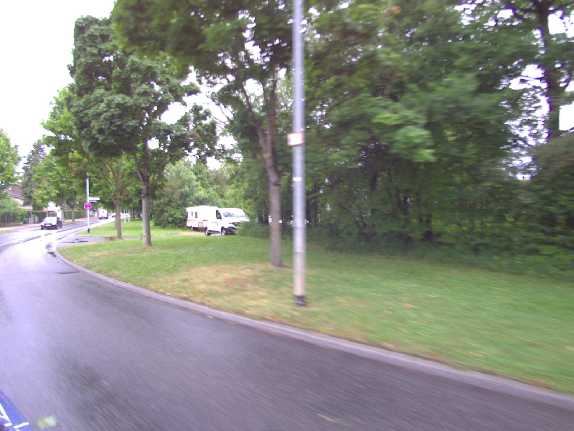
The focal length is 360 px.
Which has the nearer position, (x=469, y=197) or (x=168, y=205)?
(x=469, y=197)

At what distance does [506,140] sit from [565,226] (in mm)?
2399

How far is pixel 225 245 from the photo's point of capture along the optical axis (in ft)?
45.9

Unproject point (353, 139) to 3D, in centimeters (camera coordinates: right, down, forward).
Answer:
(145, -160, 785)

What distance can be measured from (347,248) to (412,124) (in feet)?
20.9

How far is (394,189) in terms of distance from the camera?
1151 cm

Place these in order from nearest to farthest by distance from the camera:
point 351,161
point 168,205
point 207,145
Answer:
point 351,161
point 207,145
point 168,205

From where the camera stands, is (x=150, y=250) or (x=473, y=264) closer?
(x=473, y=264)

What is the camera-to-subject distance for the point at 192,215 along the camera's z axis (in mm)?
35578

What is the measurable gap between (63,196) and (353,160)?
66336 millimetres

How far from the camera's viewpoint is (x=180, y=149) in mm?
14389

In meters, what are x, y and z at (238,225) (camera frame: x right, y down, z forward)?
(-2.83, 0.58, 20.75)

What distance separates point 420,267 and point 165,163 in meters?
13.1

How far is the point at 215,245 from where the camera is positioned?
48.4ft

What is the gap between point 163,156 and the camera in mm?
17227

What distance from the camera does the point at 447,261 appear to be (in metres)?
10.0

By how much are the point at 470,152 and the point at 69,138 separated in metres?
22.0

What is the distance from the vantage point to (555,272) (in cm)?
793

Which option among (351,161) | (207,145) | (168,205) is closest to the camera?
(351,161)

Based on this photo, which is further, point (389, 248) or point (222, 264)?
point (389, 248)

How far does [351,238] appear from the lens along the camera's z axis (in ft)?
47.2

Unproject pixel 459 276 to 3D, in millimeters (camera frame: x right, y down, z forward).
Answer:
(3712, 1266, 7841)

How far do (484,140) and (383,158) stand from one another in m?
2.87
